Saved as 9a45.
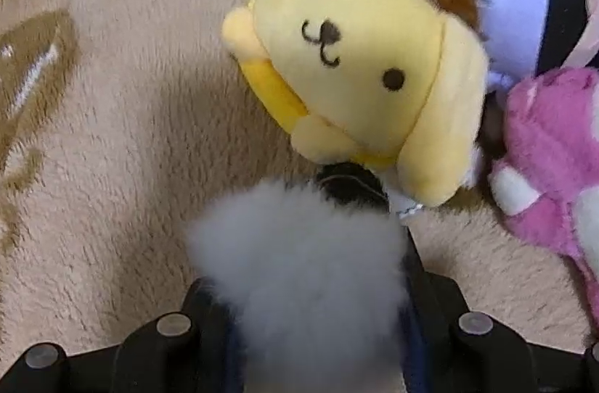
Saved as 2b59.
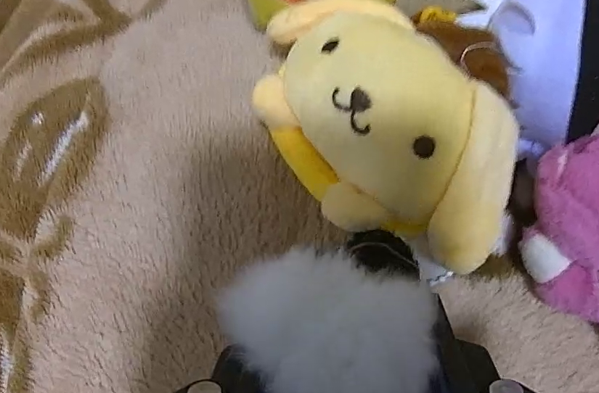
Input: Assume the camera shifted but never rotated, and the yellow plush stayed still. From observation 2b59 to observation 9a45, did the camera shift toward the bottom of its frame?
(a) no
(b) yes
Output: b
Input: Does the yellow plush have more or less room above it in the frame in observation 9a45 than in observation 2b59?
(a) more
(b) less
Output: b
